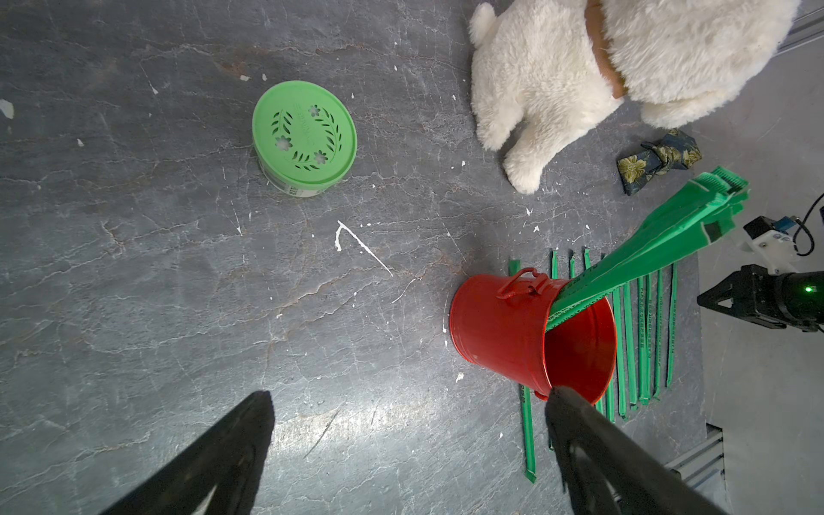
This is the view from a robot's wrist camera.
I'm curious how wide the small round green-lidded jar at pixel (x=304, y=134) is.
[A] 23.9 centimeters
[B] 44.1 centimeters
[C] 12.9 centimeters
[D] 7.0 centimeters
D
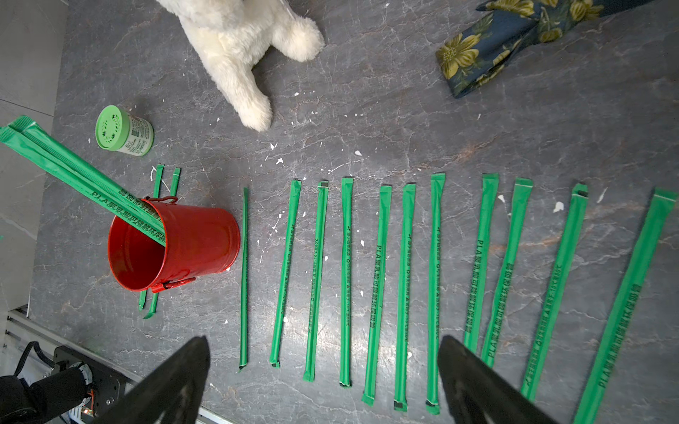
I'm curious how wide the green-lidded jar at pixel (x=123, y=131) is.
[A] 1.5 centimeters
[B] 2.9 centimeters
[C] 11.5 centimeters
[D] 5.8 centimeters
D
